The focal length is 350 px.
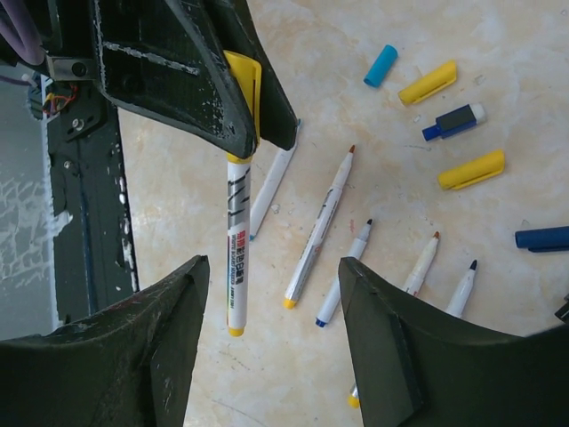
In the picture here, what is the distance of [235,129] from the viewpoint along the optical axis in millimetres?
123

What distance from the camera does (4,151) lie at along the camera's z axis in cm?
48.3

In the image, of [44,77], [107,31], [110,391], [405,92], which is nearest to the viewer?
[110,391]

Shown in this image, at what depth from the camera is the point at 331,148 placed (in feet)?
0.93

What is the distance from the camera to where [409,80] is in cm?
26.3

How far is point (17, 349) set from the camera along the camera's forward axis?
0.04 m

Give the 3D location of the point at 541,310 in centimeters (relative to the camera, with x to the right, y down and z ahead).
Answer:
(15.5, 5.7, 20.8)

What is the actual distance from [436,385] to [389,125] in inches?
9.15

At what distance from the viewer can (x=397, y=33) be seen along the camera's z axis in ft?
0.89

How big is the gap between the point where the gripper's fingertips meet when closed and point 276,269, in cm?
14.0

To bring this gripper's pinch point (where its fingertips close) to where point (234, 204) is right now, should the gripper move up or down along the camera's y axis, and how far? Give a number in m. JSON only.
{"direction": "up", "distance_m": 0.025}

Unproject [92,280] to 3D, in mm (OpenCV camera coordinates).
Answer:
(-206, 69, 372)

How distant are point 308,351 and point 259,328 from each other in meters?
0.05

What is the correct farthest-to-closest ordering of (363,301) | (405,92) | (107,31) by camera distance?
(405,92)
(107,31)
(363,301)

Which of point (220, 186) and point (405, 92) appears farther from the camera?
point (220, 186)

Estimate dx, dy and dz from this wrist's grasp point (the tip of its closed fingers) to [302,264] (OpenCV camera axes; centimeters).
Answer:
(1.8, 1.7, 11.9)

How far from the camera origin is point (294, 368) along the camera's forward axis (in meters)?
0.27

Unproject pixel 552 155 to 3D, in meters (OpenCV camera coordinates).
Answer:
(0.169, -0.039, 0.217)

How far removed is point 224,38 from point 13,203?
18.16 inches

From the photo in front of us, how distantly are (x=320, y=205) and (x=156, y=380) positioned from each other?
0.21 metres

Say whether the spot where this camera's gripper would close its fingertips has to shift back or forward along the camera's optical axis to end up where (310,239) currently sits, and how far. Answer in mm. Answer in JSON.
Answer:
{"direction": "forward", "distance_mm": 119}

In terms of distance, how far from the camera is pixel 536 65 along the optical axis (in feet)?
0.75

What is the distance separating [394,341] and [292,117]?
0.09 m

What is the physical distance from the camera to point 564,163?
0.21 m

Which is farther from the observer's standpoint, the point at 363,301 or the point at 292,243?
the point at 292,243
